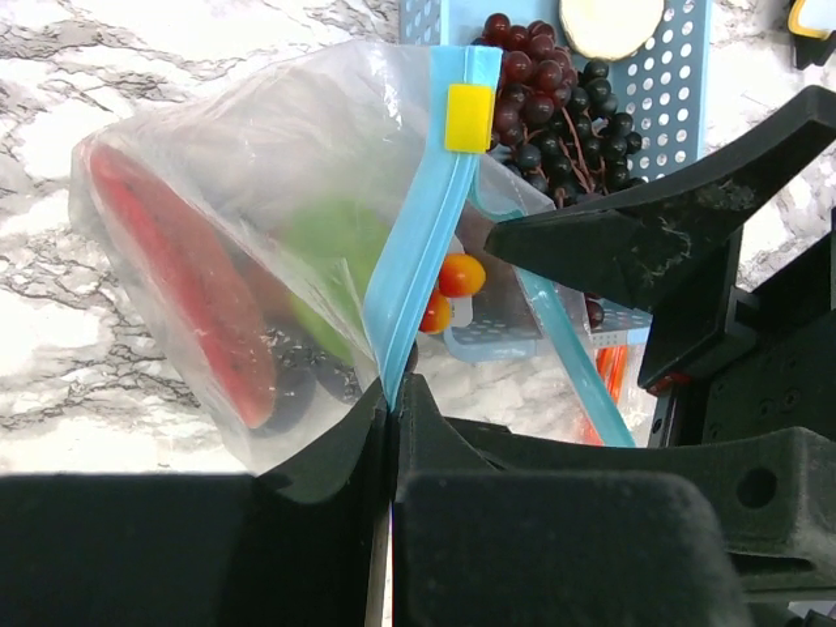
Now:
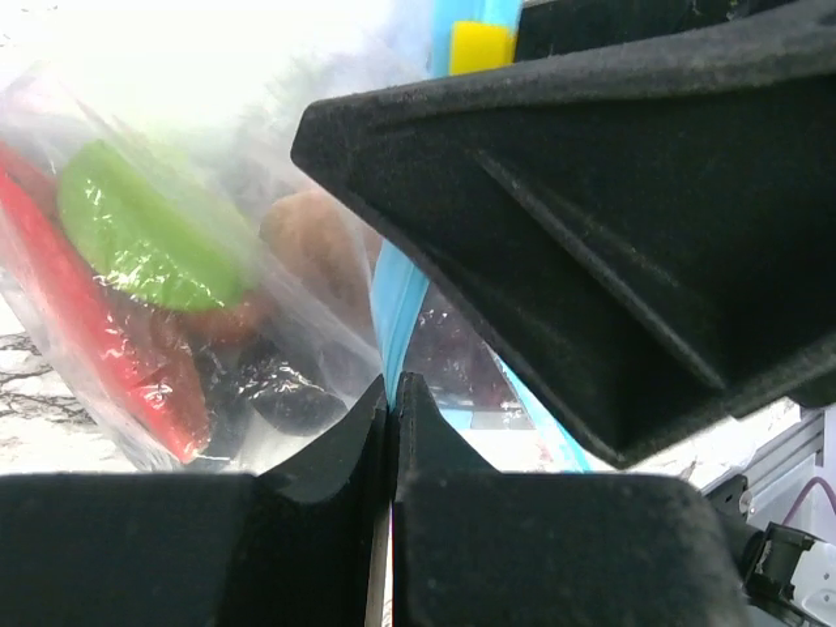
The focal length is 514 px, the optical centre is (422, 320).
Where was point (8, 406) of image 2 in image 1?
[134, 382]
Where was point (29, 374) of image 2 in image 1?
[154, 358]
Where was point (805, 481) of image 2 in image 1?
out of view
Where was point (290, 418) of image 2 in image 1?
hidden
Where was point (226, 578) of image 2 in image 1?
on the gripper
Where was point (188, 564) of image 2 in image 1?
on the gripper
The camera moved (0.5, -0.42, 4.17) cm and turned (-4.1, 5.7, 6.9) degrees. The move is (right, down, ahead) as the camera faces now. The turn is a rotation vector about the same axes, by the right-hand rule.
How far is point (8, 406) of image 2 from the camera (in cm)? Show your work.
In image 1: (134, 382)
Lens distortion: small
Corrected for the turn = (134, 382) rotated by (4.1, -5.7, -6.9) degrees = (74, 387)
Disparity in x = 74 − 8 = 66 px
Pixels from centre = 74 − 422 = -348 px
Depth = (focal length × move right − pixels from centre × move ahead) / disparity = (514 × 0.5 − (-348) × 4.17) / 66 = (257 − (-1451.16)) / 66 = 1708.16 / 66 = 25.9 cm
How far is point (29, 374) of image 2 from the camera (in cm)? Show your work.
In image 1: (154, 358)
Lens distortion: small
Corrected for the turn = (154, 358) rotated by (4.1, -5.7, -6.9) degrees = (92, 359)
Disparity in x = 92 − 29 = 63 px
Pixels from centre = 92 − 422 = -330 px
Depth = (focal length × move right − pixels from centre × move ahead) / disparity = (514 × 0.5 − (-330) × 4.17) / 63 = (257 − (-1376.1)) / 63 = 1633.1 / 63 = 25.9 cm
